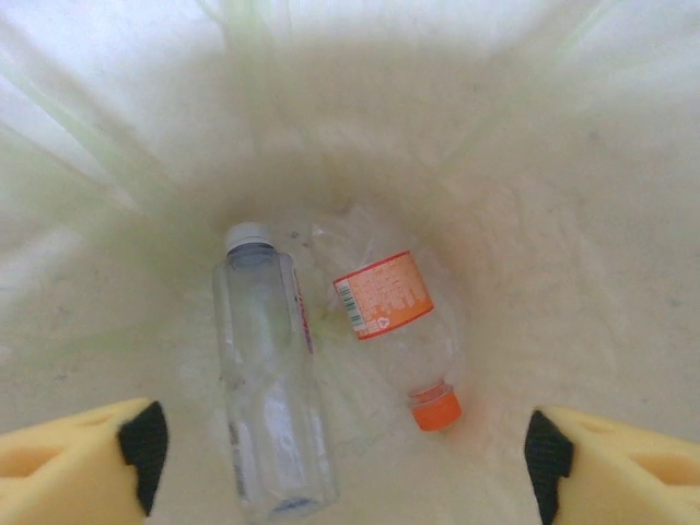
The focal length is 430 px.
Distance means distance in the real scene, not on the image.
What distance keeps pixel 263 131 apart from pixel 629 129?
0.14m

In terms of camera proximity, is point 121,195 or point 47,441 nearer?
point 47,441

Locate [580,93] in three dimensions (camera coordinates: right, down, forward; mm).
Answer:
(64, -47, 115)

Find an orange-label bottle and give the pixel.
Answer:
[383,295]

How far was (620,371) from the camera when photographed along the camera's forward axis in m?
0.14

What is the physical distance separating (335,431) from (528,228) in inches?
7.79

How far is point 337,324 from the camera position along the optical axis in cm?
30.9

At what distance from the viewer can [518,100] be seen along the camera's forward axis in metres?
0.13

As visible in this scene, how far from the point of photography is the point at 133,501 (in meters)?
0.08

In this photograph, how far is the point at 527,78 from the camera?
125 mm

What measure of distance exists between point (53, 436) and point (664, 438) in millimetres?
105

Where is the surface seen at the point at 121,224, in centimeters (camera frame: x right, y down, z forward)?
(-10.6, -2.0, 20.5)

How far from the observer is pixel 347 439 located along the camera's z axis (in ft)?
0.98

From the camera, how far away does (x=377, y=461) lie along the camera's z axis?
11.65 inches

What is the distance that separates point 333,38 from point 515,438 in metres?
0.19

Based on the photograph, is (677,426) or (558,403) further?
(558,403)

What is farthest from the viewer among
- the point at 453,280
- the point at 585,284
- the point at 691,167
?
the point at 453,280

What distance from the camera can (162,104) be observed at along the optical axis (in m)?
0.17

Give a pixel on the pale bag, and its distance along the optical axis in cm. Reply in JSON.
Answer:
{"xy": [547, 219], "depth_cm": 16.2}

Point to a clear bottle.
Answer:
[268,383]
